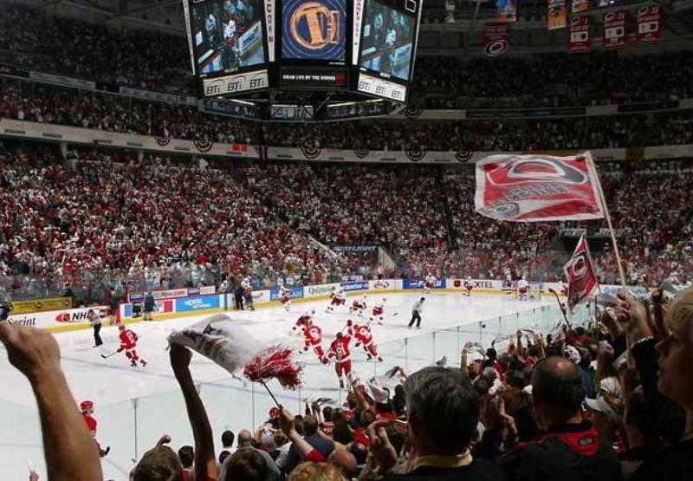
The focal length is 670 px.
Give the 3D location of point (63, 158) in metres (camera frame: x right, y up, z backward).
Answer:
(-14.88, 4.33, -35.19)

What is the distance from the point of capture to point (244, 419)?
1016 cm

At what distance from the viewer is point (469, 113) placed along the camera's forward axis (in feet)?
159

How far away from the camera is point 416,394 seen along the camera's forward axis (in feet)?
7.81

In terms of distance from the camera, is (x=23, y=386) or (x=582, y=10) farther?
(x=582, y=10)

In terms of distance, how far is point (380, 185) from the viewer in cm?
4716

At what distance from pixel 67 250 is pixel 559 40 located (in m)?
38.2

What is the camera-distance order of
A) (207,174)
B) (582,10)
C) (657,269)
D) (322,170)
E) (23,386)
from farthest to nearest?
(322,170) → (207,174) → (657,269) → (582,10) → (23,386)

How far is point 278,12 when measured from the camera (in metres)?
14.7

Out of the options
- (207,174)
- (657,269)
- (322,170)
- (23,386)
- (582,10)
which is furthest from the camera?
(322,170)

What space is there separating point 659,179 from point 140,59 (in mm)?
33625

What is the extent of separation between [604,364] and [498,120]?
4737 centimetres

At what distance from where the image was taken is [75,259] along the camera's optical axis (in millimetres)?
25922

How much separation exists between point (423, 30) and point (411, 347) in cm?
3804

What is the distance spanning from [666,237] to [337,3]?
98.0 feet

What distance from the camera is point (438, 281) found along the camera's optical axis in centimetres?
3778

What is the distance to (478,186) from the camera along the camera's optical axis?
1012 cm

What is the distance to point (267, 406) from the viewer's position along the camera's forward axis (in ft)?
34.7

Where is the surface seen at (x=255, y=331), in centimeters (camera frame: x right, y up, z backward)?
(-49, -49, -363)

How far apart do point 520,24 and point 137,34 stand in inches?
958

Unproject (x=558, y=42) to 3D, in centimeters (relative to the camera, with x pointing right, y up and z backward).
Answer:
(1555, 1450, -4909)

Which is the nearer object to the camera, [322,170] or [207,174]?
[207,174]

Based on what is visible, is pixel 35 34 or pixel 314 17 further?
pixel 35 34
